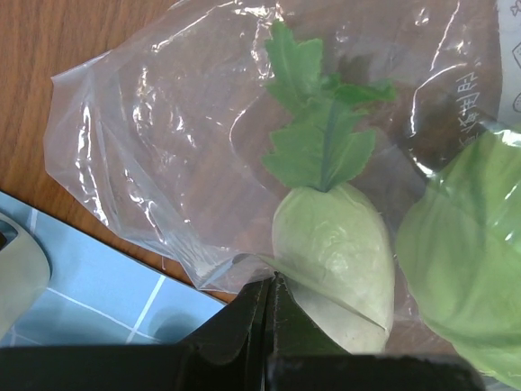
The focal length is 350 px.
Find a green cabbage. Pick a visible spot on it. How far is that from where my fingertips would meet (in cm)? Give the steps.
Where the fingertips would meet: pixel (270, 277), depth ~ 14.8 cm
Green cabbage: pixel (485, 242), depth ~ 10.4 cm
Ahead = object depth - fingertip depth = 10.4 - 14.8 = -4.4 cm
Right of the fingertips ~ 6.7 cm
Down from the fingertips ~ -1.7 cm
Total distance = sqrt(ahead**2 + right**2 + down**2) = sqrt((-4.4)**2 + 6.7**2 + (-1.7)**2) = 8.2 cm
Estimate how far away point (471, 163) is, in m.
0.111
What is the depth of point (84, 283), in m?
0.235
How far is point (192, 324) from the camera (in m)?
0.243
